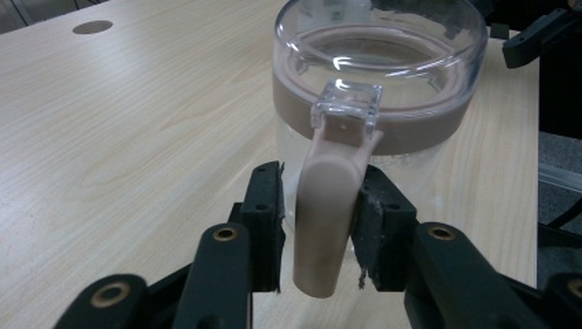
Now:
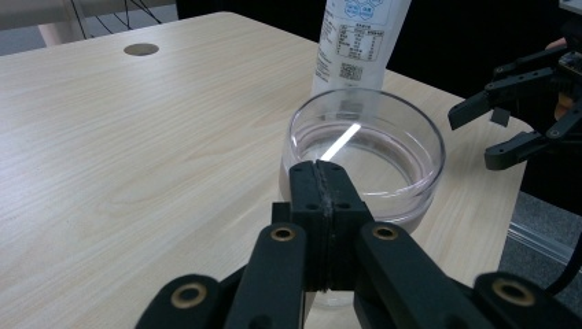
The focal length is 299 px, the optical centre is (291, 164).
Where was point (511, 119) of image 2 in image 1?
[511, 33]
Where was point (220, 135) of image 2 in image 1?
[197, 96]
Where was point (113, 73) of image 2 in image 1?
[64, 55]
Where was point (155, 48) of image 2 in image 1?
[109, 24]
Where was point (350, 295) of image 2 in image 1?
hidden
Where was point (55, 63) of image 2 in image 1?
out of view
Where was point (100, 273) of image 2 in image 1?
[80, 265]
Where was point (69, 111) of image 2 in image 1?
[17, 100]
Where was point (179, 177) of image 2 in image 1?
[157, 147]
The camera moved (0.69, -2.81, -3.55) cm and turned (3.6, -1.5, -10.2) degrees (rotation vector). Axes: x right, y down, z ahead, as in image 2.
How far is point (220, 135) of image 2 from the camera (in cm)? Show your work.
In image 1: (197, 96)
Lens distortion: small
Corrected for the turn = (197, 96) rotated by (-3.6, 1.5, 10.2) degrees = (218, 101)
Parallax in y = 101 − 135 = -34 px
Pixels from centre = 101 − 164 = -63 px
Depth = (focal length × move down − pixels from centre × move ahead) ÷ parallax = (299 × (-2.81) − (-63) × (-3.55)) ÷ (-34) = (-840.19 − 223.65) ÷ (-34) = -1063.84 ÷ (-34) = 31.3 cm
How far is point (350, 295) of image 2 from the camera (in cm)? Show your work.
In image 1: hidden, so can't triangulate
Depth ≈ 19.1 cm
